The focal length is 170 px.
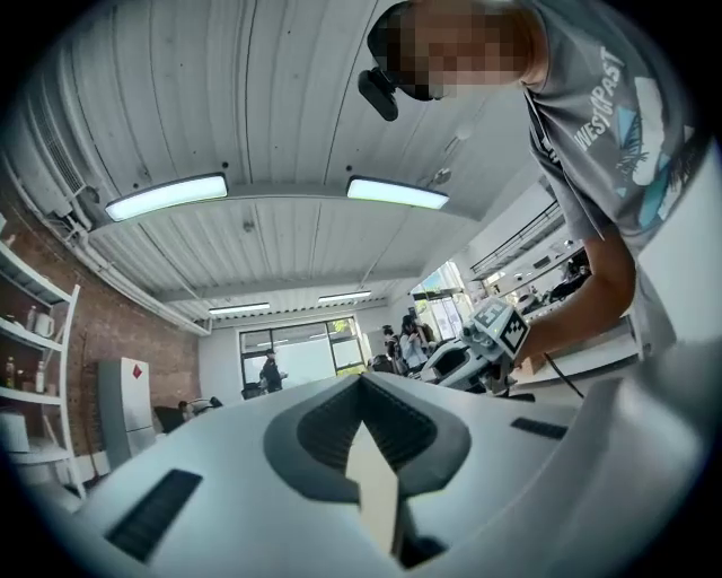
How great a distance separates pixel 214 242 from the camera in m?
1.85

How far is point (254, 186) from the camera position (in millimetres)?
1409

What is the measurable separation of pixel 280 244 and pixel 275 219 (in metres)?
0.48

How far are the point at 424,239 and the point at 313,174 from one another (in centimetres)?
230.6

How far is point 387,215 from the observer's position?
230.3cm

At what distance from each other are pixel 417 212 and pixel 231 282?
11.371 ft

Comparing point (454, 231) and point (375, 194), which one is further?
point (454, 231)

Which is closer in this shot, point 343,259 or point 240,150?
point 240,150

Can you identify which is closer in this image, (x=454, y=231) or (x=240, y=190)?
(x=240, y=190)

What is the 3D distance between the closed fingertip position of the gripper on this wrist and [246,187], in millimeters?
2035

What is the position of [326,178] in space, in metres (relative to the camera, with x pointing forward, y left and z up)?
(1.601, 0.369, 1.188)

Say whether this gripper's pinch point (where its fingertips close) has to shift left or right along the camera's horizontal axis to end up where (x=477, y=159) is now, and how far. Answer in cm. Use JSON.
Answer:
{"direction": "right", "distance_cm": 148.9}

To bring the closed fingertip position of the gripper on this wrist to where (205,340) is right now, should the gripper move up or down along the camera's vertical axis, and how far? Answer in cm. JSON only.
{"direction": "down", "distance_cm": 129.5}

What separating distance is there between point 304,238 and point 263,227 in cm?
58.9

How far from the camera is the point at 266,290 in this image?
120.17 inches

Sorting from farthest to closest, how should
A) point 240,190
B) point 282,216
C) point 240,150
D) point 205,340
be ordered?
point 205,340 → point 282,216 → point 240,190 → point 240,150

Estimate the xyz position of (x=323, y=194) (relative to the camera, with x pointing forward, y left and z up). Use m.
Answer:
(1.661, 0.409, 1.028)

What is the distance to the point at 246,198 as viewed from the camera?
1.36 metres

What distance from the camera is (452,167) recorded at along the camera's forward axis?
171.1cm

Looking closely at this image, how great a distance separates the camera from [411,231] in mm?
2764

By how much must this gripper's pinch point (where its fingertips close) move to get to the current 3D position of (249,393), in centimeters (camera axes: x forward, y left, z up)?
(314.8, 266.0, -240.4)

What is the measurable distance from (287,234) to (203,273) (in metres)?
1.73

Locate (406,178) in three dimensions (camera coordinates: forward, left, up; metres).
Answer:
(1.803, -0.547, 1.348)

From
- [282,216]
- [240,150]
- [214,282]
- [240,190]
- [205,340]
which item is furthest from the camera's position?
[205,340]

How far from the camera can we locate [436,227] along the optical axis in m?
2.78

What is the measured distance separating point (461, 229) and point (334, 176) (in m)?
2.73

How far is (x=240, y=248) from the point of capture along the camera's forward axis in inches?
83.92
